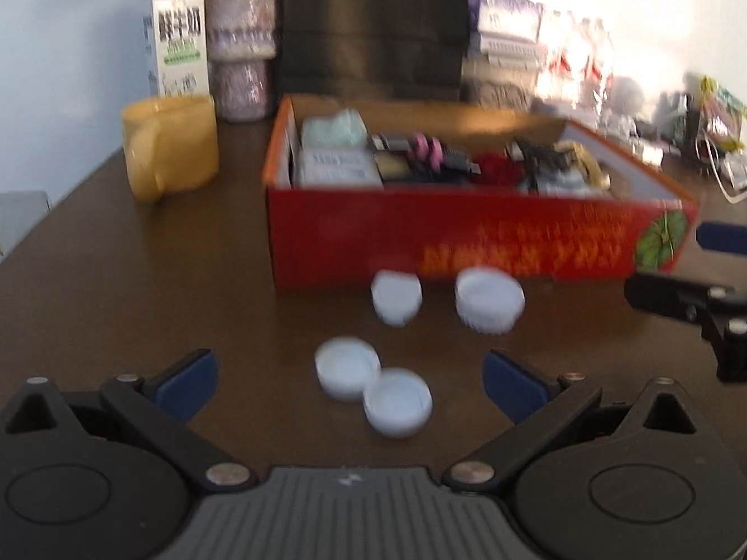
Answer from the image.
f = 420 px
Q1. Planning a pinch grasp on the small white cap at pixel 349,364: how wide is it?
A. 3 centimetres
B. 4 centimetres
A1. A.

Q2. i need the depth for the yellow mug
A. 33 centimetres
B. 18 centimetres
A2. A.

Q3. The small white cap at pixel 349,364 or the milk carton, farther from camera?
A. the milk carton
B. the small white cap
A3. A.

